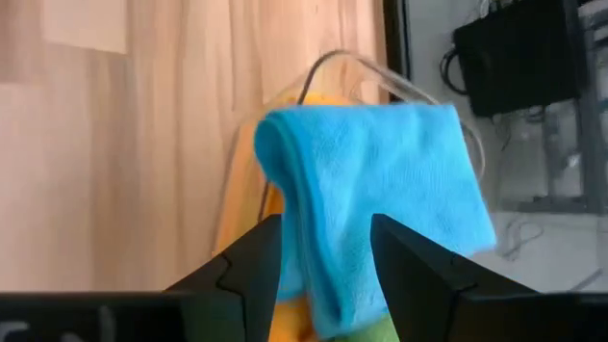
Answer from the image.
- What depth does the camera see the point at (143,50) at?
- about 20.4 cm
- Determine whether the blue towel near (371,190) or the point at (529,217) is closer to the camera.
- the blue towel near (371,190)
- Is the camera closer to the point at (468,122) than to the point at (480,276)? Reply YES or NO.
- NO
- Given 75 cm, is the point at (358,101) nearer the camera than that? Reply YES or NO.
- YES
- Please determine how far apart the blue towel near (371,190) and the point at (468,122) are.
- about 216.4 cm
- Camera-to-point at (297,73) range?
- about 27.4 cm
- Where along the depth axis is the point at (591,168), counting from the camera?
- about 198.6 cm
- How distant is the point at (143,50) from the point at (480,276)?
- about 22.4 cm
